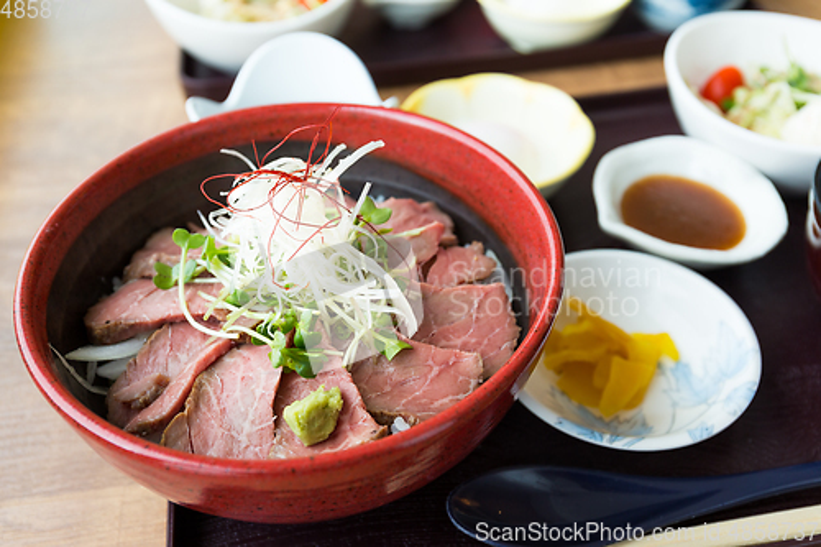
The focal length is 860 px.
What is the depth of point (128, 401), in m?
0.259
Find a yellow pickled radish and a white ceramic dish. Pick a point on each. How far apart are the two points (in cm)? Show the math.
Yellow pickled radish: pixel (605, 362), depth ~ 30.6 cm
White ceramic dish: pixel (674, 386), depth ~ 30.8 cm
Offset across the image ~ 2.7 cm
Depth offset = 30.8 - 30.6 = 0.2 cm
Distance = sqrt(offset across the image**2 + depth offset**2) = sqrt(2.7**2 + 0.2**2) = 2.7 cm
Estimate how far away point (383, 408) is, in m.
0.256
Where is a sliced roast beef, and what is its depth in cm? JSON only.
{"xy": [143, 309], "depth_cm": 27.4}
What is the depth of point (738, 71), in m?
0.415
